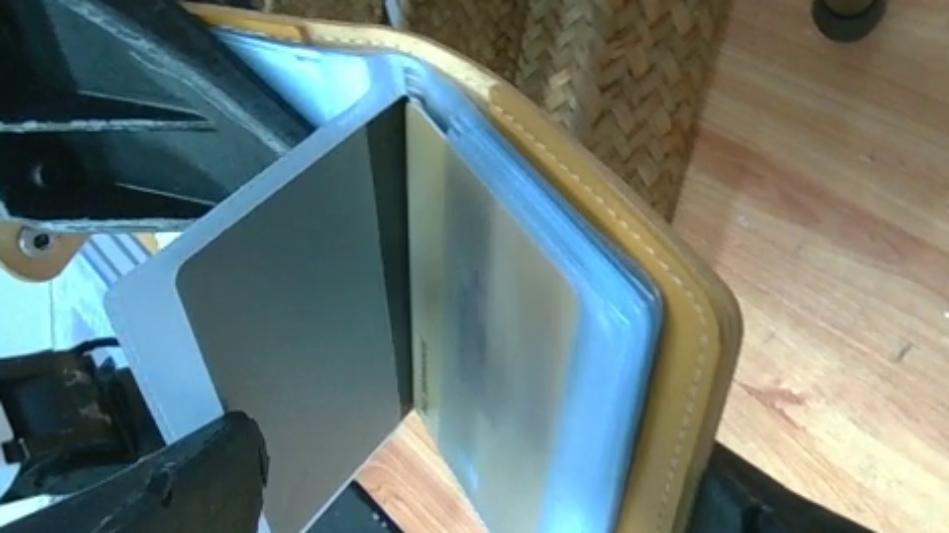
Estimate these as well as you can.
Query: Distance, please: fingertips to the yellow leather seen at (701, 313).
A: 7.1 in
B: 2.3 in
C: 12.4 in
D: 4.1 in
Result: B
